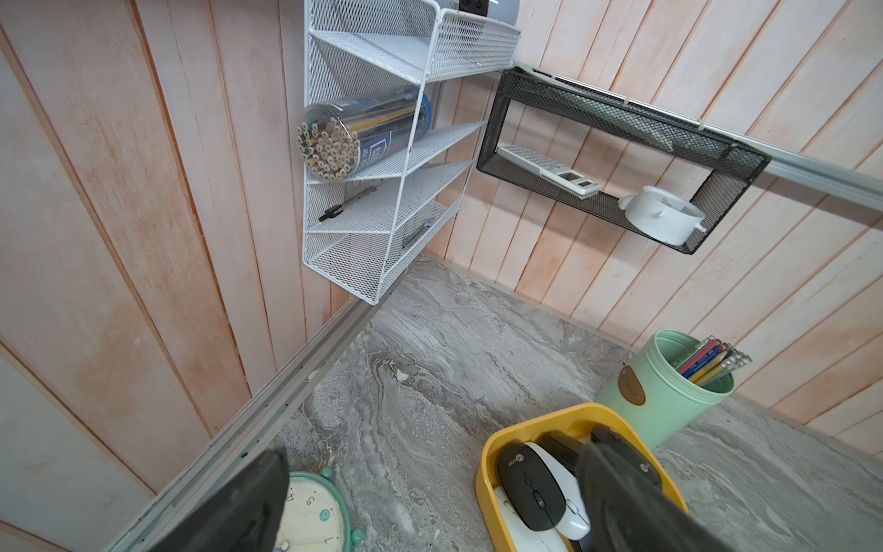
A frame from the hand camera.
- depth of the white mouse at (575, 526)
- 353 mm
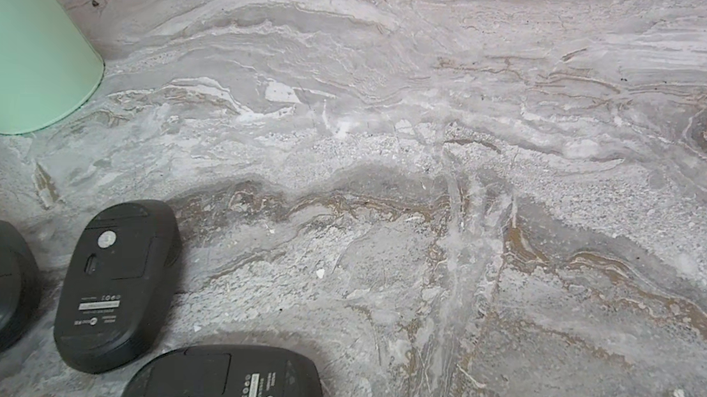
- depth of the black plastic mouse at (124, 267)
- 245 mm
